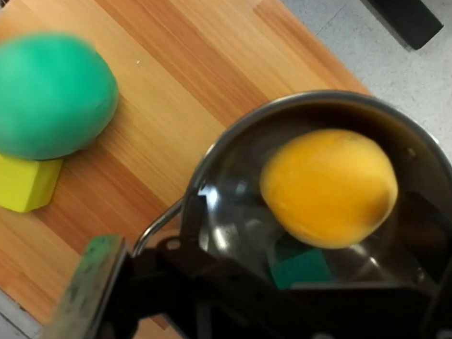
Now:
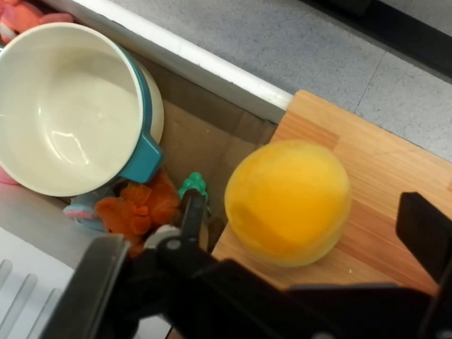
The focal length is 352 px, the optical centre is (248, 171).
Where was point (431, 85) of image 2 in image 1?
[385, 43]
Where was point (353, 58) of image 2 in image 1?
out of view
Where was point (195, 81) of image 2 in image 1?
out of view
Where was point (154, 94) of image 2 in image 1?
out of view
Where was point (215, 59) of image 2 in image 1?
out of view
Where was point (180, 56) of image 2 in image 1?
out of view
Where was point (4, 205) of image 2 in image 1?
out of view
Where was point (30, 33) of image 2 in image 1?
out of view
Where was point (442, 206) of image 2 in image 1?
[242, 28]
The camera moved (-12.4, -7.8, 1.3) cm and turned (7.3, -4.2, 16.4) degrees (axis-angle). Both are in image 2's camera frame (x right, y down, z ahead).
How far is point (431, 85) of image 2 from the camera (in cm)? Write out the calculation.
Match in image 1: (385, 43)
Lens distortion: small
With the camera's turn undone = (385, 43) rotated by (-7.3, 4.2, -16.4) degrees = (373, 53)
Shift in x = 373 − 431 = -58 px
Pixels from centre = 373 − 248 = 125 px
Depth = (focal length × move right − pixels from centre × move ahead) ÷ shift = (352 × (-12.4) − 125 × 1.3) ÷ (-58) = (-4364.8 − 162.5) ÷ (-58) = -4527.3 ÷ (-58) = 78.1 cm
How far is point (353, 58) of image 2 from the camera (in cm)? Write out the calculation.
Match in image 1: out of view, so can't triangulate
Depth by eye ≈ 80.3 cm
